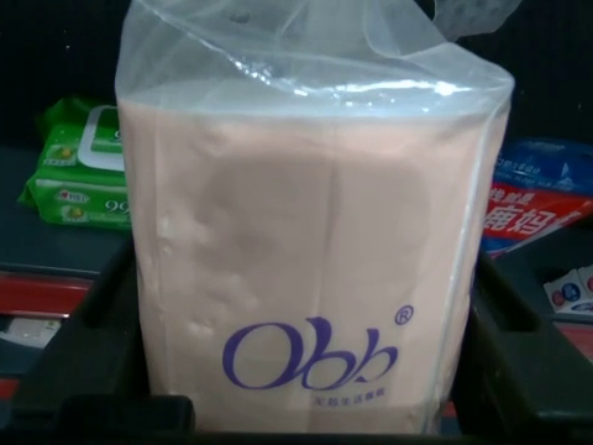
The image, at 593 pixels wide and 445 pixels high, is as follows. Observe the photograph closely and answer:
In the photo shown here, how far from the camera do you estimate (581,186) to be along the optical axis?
36.6cm

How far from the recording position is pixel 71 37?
322 millimetres

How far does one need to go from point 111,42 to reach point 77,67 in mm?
43

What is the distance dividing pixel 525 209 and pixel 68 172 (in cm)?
40.5

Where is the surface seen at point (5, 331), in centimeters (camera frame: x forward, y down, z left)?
(64.7, 18.9, 50.1)

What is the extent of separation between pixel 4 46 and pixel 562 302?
0.622 m

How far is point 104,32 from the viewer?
1.059 ft

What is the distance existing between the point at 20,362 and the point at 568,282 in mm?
810

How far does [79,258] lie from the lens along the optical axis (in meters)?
0.349

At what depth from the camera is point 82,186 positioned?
321mm

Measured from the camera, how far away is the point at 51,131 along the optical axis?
334 mm

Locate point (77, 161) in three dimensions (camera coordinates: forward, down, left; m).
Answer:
(0.322, -0.051, 0.184)

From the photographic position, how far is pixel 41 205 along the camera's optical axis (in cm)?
33.0

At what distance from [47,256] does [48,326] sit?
39.3 centimetres

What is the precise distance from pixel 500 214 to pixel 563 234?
251 mm

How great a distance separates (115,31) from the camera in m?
0.328

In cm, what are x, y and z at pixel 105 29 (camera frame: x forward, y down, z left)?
(32.0, -16.1, 15.9)

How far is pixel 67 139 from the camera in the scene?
33.1 centimetres
